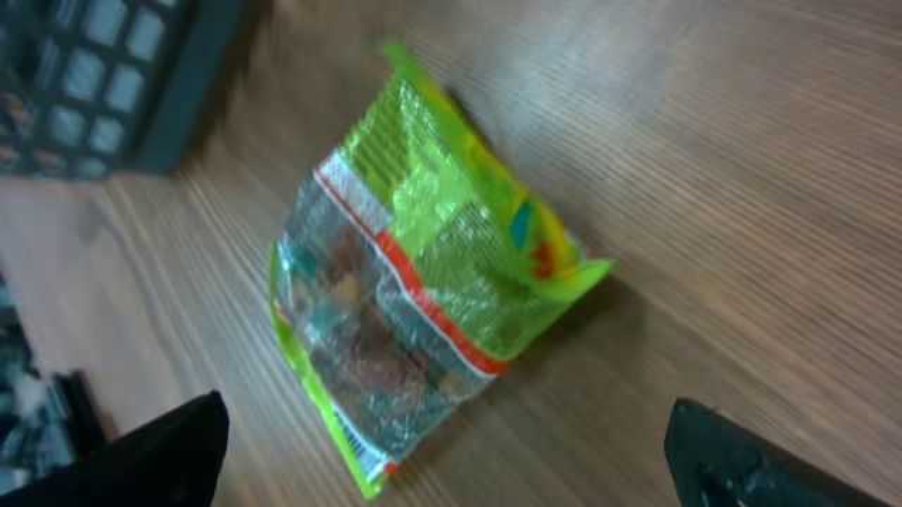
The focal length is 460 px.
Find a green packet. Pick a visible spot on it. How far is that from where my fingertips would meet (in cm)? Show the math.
Where the fingertips would meet: at (445, 420), depth ~ 9.5 cm
Green packet: at (433, 266), depth ~ 19.1 cm
Ahead = object depth - fingertip depth = 19.1 - 9.5 = 9.6 cm
Right of the fingertips ~ -0.5 cm
Down from the fingertips ~ -2.9 cm
Total distance = sqrt(ahead**2 + right**2 + down**2) = sqrt(9.6**2 + (-0.5)**2 + (-2.9)**2) = 10.0 cm
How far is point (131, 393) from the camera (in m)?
0.353
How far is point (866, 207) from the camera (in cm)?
14.2
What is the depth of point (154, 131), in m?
0.313
